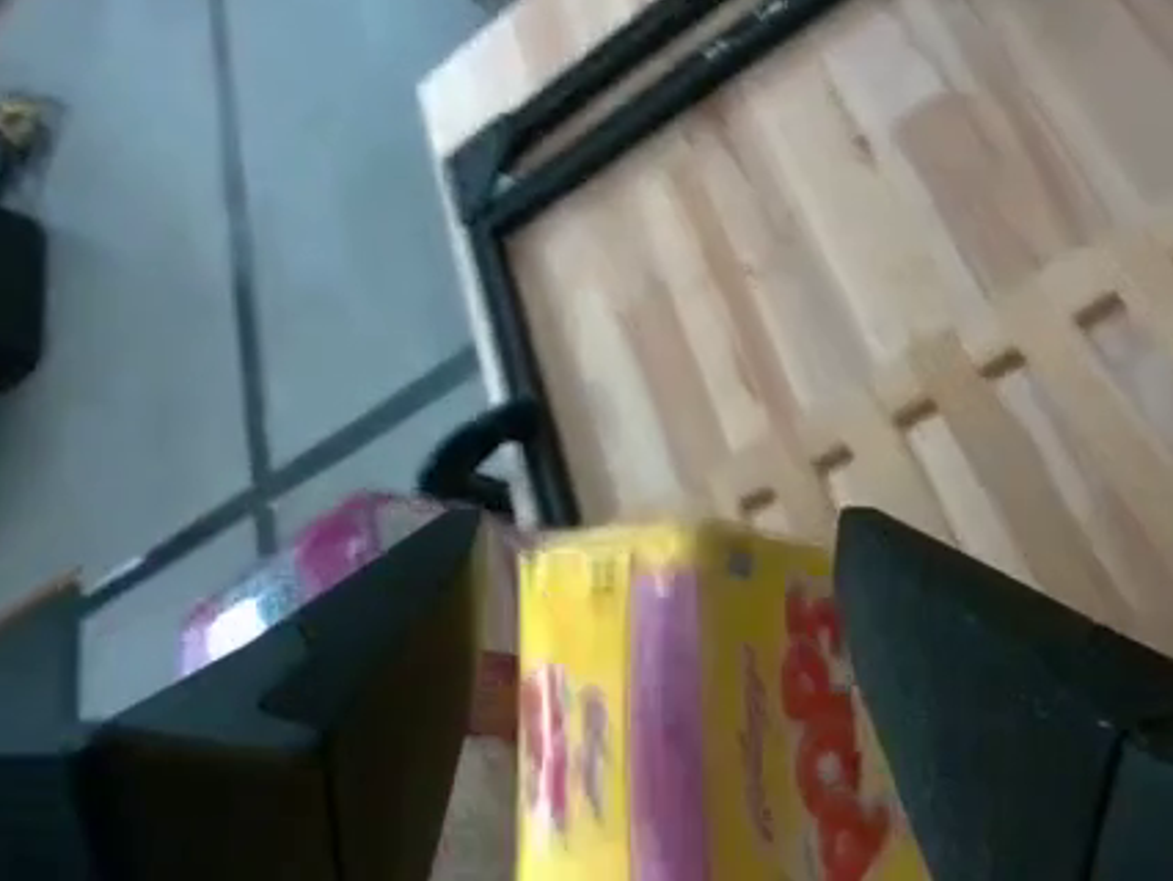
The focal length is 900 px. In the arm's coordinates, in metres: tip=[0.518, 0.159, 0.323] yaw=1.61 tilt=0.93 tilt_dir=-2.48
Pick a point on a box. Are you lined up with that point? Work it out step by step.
Box: pixel (667, 703)
Spot straight below the gripper: (1128, 672)
Gap right in the picture: about -0.020 m
Gap up in the picture: about -0.017 m
Picture right, in the arm's axes = (cos(yaw), sin(yaw)) = (cos(1.61), sin(1.61)) = (-0.039, 0.999)
Picture up, in the arm's axes = (-sin(yaw), cos(yaw)) = (-0.999, -0.039)
Move = gap right * picture right + gap up * picture up = -0.020 * (-0.039, 0.999) + (-0.017) * (-0.999, -0.039) = (0.018, -0.019) m
Goal = tip + move = (0.518, 0.159) + (0.018, -0.019) = (0.536, 0.140) m
Length of the move = sqrt(0.018^2 + (-0.019)^2) = 0.026 m
Lined up (within 0.02 m)? 0.026 >= 0.02, so no
